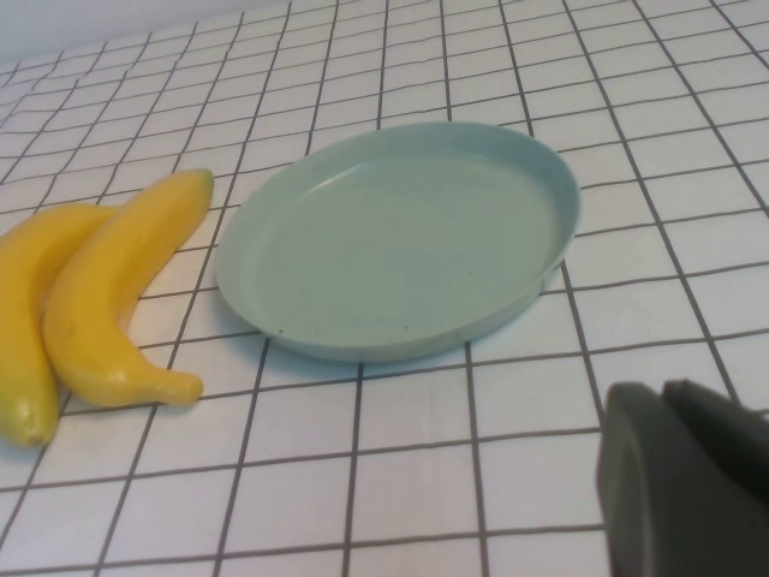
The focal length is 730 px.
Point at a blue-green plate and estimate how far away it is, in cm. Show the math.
Pixel: (397, 241)
Edge pixels: (220, 288), (579, 198)
Size in the image = √((579 - 220)² + (288 - 198)²) = 370 px
Physical size ≈ 19.4 cm
Distance = focal length × physical size / size in the image = 730 × 19.4 / 370 = 38.3 cm
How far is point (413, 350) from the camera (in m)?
0.331
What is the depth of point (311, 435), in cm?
31.9
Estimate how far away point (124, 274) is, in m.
0.395
